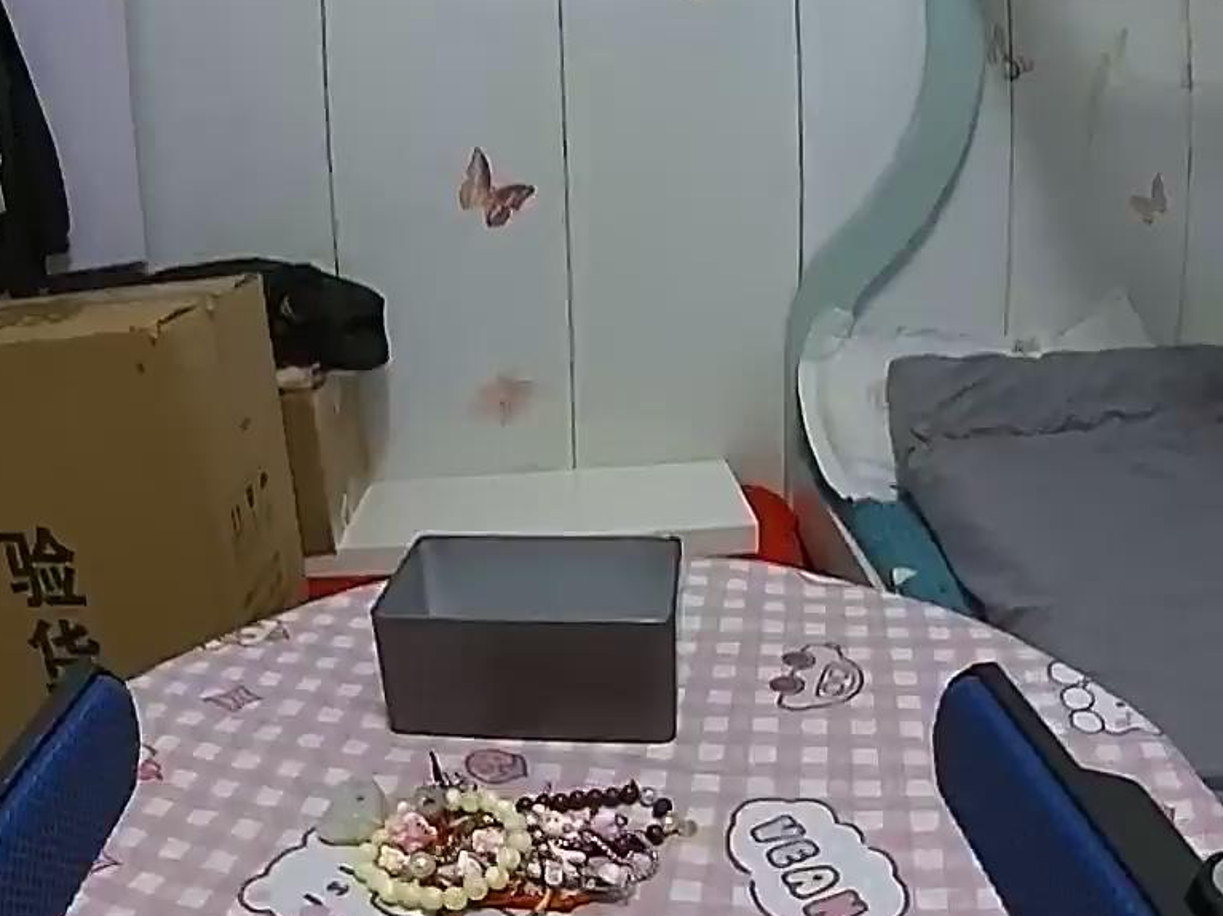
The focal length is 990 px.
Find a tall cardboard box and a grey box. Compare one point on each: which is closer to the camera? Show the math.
Tall cardboard box: at (80, 460), depth ≈ 99.6 cm
Grey box: at (498, 634), depth ≈ 44.1 cm
Compare the depths: 44.1 < 99.6
Answer: grey box
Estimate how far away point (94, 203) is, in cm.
155.1
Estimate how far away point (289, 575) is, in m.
1.27
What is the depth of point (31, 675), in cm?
108.1
